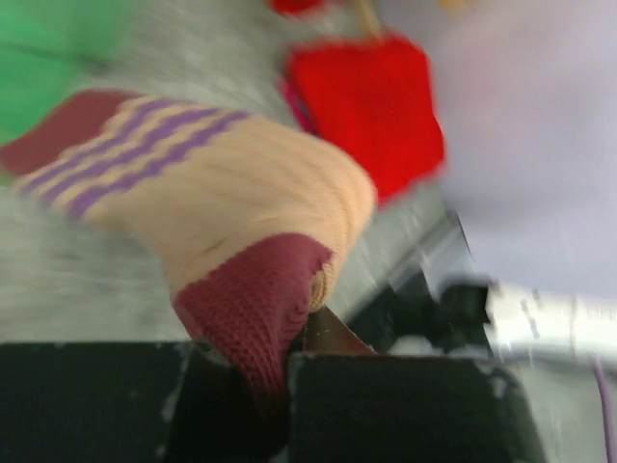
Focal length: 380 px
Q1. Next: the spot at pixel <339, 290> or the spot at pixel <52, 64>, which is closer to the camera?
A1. Should be the spot at pixel <52, 64>.

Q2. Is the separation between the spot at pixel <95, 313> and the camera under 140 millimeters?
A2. No

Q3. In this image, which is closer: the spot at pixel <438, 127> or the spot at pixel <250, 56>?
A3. the spot at pixel <250, 56>

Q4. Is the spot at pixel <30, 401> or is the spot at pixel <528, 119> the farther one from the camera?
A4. Farther: the spot at pixel <528, 119>

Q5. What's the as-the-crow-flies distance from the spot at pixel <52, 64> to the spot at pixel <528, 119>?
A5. Approximately 627 millimeters.

